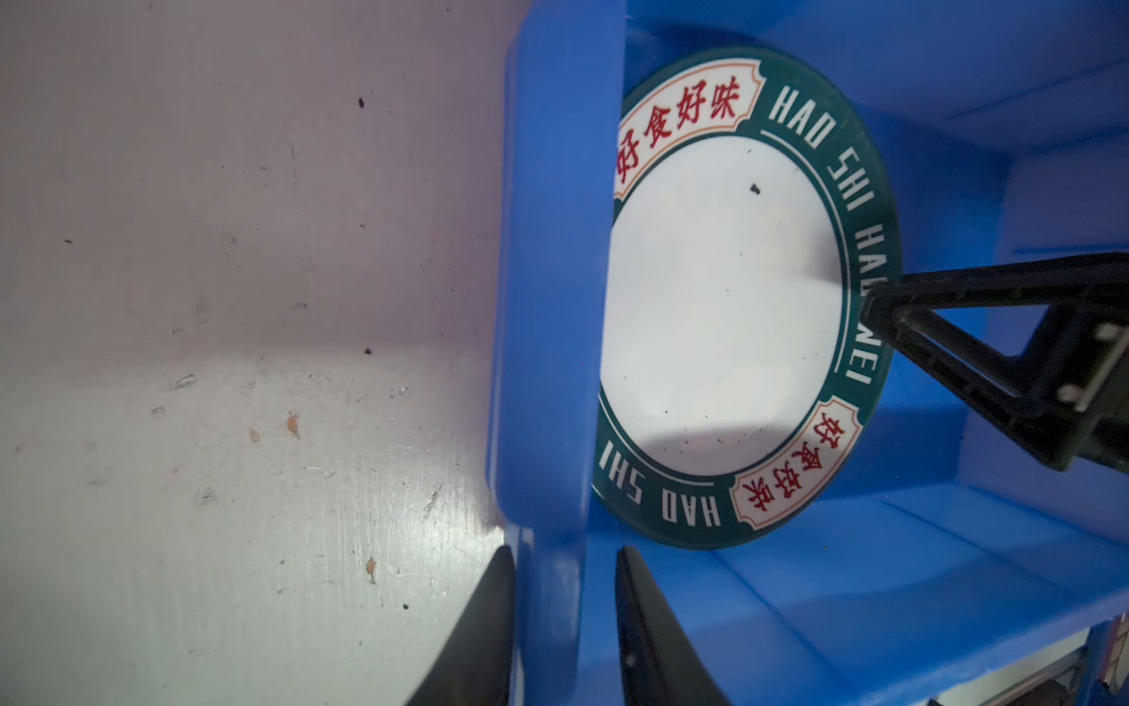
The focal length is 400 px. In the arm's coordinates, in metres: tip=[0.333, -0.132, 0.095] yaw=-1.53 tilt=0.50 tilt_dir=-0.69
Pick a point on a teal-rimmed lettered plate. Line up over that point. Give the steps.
Teal-rimmed lettered plate: pixel (742, 373)
Going straight down, the gripper lands at: (564, 575)
Gap right in the picture ≈ 0.117 m
Gap up in the picture ≈ 0.028 m
Picture right, in the arm's axes = (cos(yaw), sin(yaw)) = (cos(-1.53), sin(-1.53)) = (0.041, -0.999)
Picture up, in the arm's axes = (-sin(yaw), cos(yaw)) = (0.999, 0.041)
Move = gap right × picture right + gap up × picture up = 0.117 × (0.041, -0.999) + 0.028 × (0.999, 0.041) = (0.033, -0.116) m
Target = tip + move = (0.333, -0.132) + (0.033, -0.116) = (0.366, -0.248) m
Distance to move = √(0.033² + (-0.116)²) = 0.121 m
Already lined up (within 0.02 m)? 0.121 ≥ 0.02, so no
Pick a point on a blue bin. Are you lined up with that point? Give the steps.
Blue bin: pixel (954, 555)
Going straight down, the gripper lands at: (564, 575)
Gap right in the picture ≈ 0.219 m
Gap up in the picture ≈ -0.058 m, after correcting for the viewing angle (in raw pixels, the point is above the landing spot)
Picture right, in the arm's axes = (cos(yaw), sin(yaw)) = (cos(-1.53), sin(-1.53)) = (0.041, -0.999)
Picture up, in the arm's axes = (-sin(yaw), cos(yaw)) = (0.999, 0.041)
Move = gap right × picture right + gap up × picture up = 0.219 × (0.041, -0.999) + (-0.058) × (0.999, 0.041) = (-0.049, -0.221) m
Target = tip + move = (0.333, -0.132) + (-0.049, -0.221) = (0.284, -0.353) m
Distance to move = √((-0.049)² + (-0.221)²) = 0.226 m
Lined up (within 0.02 m)? 0.226 ≥ 0.02, so no
